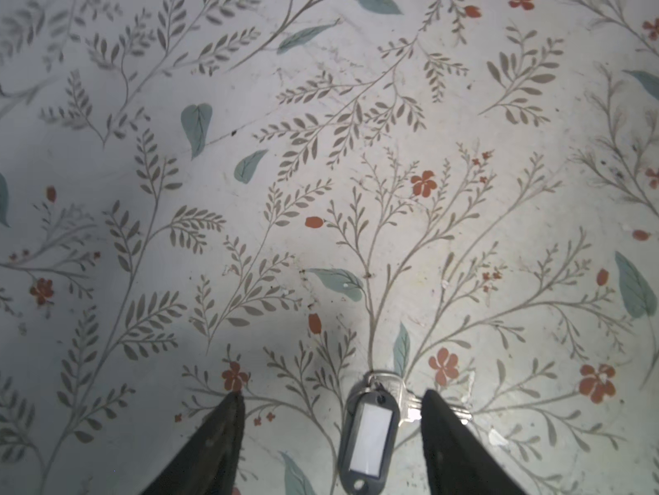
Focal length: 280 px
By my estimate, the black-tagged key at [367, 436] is 133 millimeters from the camera.
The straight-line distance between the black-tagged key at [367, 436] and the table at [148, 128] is 196 millimeters.
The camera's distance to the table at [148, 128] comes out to 162 millimeters.
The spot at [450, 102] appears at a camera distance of 161 millimeters.
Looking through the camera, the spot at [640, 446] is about 133 millimeters away.
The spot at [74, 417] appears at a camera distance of 141 millimeters.
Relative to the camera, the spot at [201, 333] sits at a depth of 145 millimeters.
